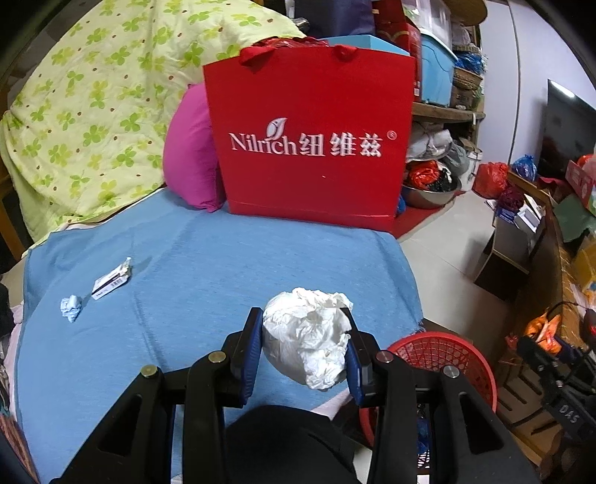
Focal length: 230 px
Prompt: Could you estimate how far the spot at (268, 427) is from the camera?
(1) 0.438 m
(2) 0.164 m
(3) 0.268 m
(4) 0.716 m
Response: 2

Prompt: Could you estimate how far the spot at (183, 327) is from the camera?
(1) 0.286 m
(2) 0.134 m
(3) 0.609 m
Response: 1

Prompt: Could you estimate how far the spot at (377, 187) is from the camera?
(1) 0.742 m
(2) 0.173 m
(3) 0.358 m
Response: 3

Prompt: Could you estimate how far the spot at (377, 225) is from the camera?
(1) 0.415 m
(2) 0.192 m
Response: 1

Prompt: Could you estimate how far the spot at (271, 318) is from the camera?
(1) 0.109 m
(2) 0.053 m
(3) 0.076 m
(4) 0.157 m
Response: 1

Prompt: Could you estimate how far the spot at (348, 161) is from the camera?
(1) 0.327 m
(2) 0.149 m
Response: 1

